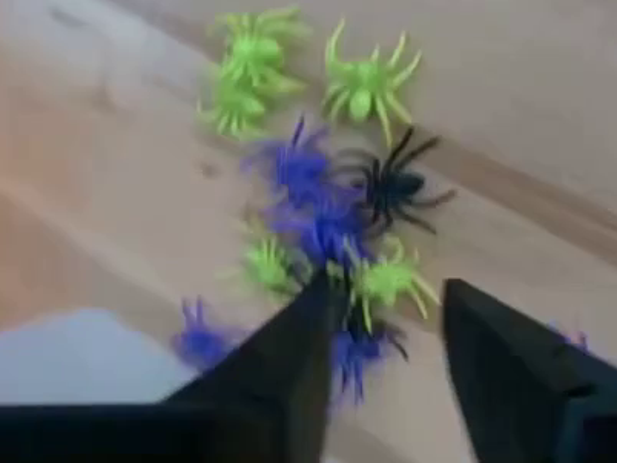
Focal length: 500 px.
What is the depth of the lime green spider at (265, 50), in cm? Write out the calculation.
Real size ~ 2.3 cm
Edges: (263, 12), (268, 93)
Apparent size = sqrt((268 - 263)**2 + (93 - 12)**2) = 81 px
Distance = focal length * real size / apparent size = 500 * 2.3 / 81 = 14.2 cm
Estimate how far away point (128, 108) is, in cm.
16.6
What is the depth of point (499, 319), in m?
0.083
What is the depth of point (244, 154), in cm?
15.4
